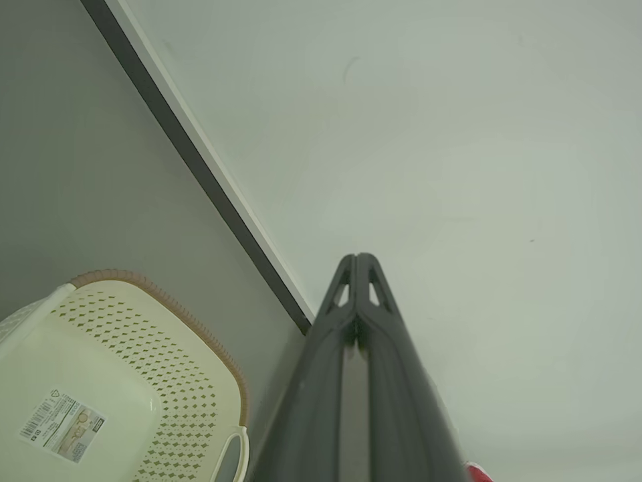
Q1. What's the depth of point <552, 53> in this frame?
(a) 859mm
(b) 1259mm
(c) 587mm
(d) 400mm
A1. (d) 400mm

Q2. Given point <317, 238> and point <305, 300>, return the one closer to the camera.
(a) point <305, 300>
(b) point <317, 238>
A2. (b) point <317, 238>

Q3. Estimate the distance that separates point <552, 53> and point <317, 238>.
(a) 342mm
(b) 481mm
A3. (b) 481mm

Q4. is point <273, 370> more distant from the lens than point <2, 269>
(a) Yes
(b) No
A4. (a) Yes

Q5. what depth is point <28, 270> at
(a) 1762mm
(b) 832mm
(c) 393mm
A5. (c) 393mm

